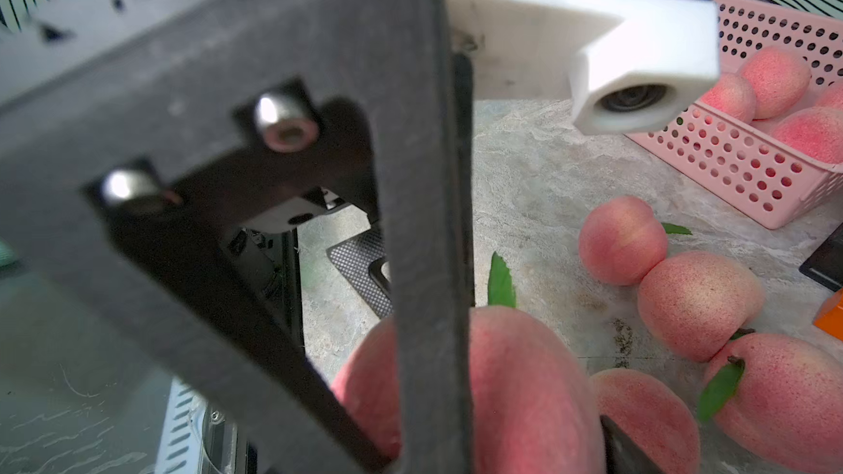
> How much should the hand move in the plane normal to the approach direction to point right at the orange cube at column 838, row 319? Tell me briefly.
Move the gripper 11.7 inches right and 2.8 inches down.
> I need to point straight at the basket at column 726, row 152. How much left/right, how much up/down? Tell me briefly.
I'd say 10.8 inches right and 0.9 inches up.
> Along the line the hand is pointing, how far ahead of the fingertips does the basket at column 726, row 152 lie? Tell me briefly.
The basket at column 726, row 152 is 10.9 inches ahead.
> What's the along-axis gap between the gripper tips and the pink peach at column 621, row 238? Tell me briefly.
7.3 inches or so.
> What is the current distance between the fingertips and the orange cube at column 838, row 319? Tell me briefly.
13.3 inches in a straight line.
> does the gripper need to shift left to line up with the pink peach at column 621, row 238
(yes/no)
No
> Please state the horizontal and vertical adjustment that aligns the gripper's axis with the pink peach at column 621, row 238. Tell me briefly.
Move 5.4 inches right and 1.0 inches down.
